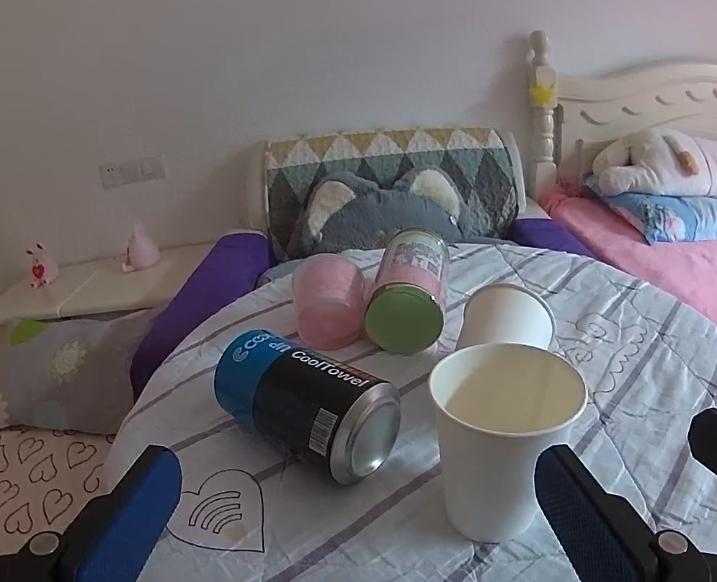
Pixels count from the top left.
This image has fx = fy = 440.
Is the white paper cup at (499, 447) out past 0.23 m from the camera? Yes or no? no
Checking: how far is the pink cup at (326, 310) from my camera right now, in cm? about 36 cm
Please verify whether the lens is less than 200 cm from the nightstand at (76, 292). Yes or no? yes
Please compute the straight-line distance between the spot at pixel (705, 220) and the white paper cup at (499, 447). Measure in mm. about 1210 mm
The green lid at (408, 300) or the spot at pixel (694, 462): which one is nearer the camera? the spot at pixel (694, 462)
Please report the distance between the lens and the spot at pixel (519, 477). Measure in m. about 0.17 m
